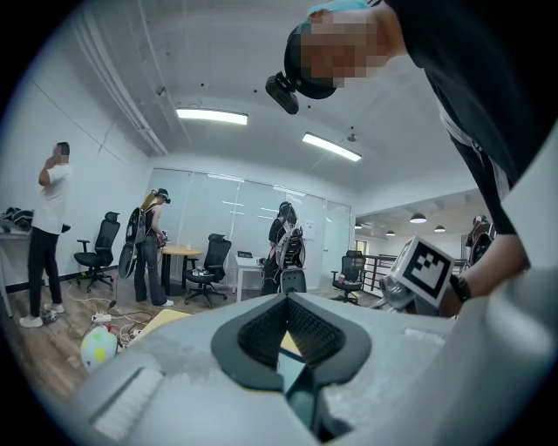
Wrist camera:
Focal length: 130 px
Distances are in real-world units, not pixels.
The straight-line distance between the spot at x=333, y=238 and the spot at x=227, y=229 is 2.46 meters.
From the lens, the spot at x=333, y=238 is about 3.14 meters away.
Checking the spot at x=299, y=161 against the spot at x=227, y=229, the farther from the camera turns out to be the spot at x=299, y=161.
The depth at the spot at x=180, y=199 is 2.25 meters.
